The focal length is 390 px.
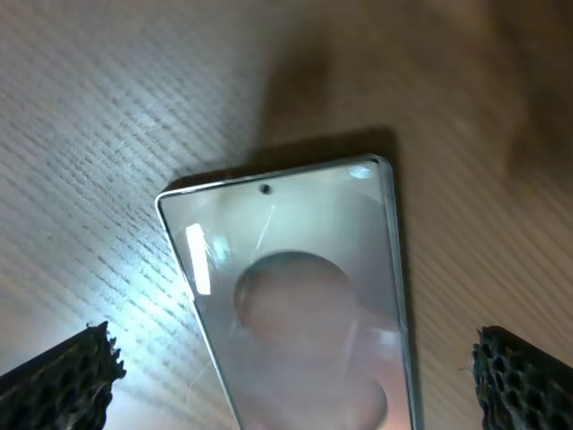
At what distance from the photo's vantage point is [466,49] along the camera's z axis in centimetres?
11.5

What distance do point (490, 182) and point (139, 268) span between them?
0.133 metres

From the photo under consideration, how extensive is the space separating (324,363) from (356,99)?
10.9 centimetres

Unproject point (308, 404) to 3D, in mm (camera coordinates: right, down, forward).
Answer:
(10, 87, 177)

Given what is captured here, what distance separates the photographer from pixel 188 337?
0.166 meters

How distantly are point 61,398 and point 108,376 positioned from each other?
0.070 ft

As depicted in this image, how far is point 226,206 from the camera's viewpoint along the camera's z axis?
0.427ft

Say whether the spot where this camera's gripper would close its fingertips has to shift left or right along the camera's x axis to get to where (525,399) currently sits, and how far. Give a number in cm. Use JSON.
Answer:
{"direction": "right", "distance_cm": 5.0}

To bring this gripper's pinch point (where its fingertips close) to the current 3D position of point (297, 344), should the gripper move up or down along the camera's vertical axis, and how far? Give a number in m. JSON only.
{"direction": "down", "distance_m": 0.020}

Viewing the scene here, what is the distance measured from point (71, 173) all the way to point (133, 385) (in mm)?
103

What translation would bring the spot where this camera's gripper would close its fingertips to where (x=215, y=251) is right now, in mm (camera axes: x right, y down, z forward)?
(-24, -21, 42)

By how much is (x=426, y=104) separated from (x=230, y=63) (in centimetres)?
6.3

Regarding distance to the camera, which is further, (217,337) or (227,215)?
(217,337)

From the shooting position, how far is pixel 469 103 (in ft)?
0.398

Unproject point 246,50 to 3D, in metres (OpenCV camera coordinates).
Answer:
(-0.012, -0.050, 0.119)

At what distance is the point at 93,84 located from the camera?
4.92 inches

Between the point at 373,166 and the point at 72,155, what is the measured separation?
0.339 feet

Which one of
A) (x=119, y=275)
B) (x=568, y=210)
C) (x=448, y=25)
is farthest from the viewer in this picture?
(x=119, y=275)

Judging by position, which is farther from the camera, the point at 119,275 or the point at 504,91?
the point at 119,275

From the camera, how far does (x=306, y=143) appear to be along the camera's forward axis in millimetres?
129

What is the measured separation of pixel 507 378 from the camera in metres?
0.085

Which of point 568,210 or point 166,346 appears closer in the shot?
point 568,210

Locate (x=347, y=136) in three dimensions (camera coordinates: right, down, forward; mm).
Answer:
(20, -26, 128)

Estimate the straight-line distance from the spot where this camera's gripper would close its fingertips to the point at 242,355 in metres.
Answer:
0.070

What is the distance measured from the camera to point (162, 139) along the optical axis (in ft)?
0.430

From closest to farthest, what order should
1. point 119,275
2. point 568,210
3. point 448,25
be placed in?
point 448,25 < point 568,210 < point 119,275

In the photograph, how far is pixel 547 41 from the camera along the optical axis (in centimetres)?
11.3
